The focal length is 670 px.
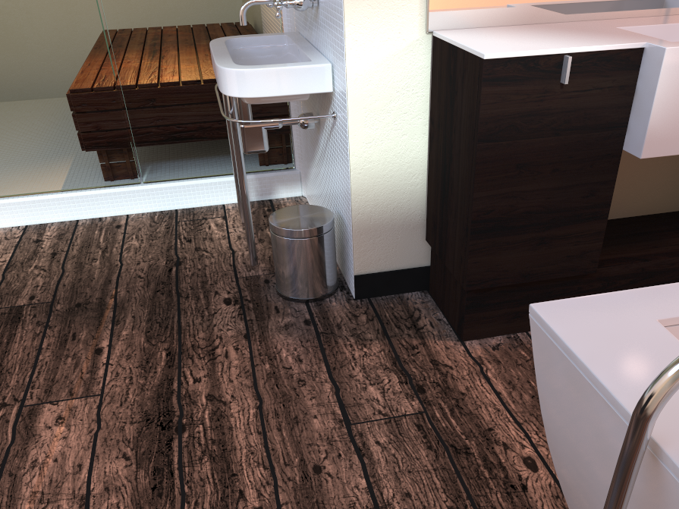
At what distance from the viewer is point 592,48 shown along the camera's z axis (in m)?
1.62

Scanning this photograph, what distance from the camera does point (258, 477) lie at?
1.58m

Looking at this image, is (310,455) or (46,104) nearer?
(310,455)

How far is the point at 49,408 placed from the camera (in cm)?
184

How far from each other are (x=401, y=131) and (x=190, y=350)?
0.92m

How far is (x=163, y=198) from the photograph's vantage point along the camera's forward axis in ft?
9.98

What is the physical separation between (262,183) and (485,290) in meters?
1.45

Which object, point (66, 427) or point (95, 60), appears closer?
point (66, 427)

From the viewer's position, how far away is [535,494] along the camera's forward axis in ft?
4.92

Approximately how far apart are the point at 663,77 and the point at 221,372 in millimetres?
1394

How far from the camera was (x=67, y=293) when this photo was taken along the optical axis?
241cm

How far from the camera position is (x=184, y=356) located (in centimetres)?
203

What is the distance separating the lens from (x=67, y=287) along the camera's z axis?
8.05ft

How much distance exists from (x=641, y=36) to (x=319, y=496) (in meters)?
1.38

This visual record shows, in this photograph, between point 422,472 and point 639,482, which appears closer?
point 639,482

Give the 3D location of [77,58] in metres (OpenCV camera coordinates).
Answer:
(-1.03, -0.77, 2.73)

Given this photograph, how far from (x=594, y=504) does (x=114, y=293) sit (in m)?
1.85

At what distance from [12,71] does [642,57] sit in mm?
2279

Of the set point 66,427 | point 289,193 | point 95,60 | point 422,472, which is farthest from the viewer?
point 289,193

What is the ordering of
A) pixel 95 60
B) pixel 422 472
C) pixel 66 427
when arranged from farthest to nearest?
pixel 95 60
pixel 66 427
pixel 422 472

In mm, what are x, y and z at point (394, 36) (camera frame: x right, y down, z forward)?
(154, -603, 1896)

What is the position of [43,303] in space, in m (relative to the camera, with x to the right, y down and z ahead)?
(-1.03, 0.17, 2.36)

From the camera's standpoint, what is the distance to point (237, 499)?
60.1 inches
